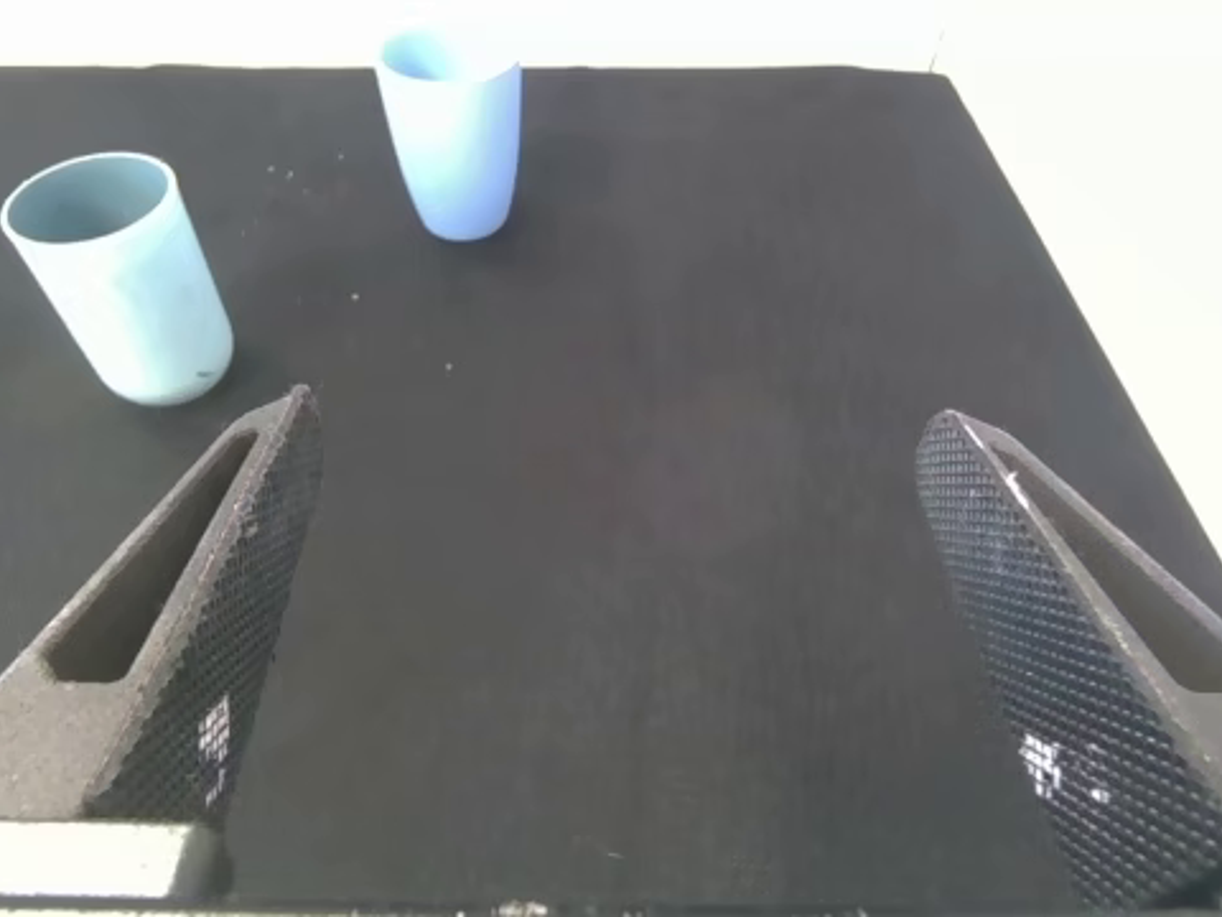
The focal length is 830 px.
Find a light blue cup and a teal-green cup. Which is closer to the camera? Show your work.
Light blue cup: pixel (451, 131), depth ~ 45.7 cm
Teal-green cup: pixel (123, 276), depth ~ 37.4 cm
Depths: 37.4 < 45.7
Answer: teal-green cup
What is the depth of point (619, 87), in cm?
64.6
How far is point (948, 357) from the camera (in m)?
0.464
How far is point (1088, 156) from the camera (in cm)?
56.6
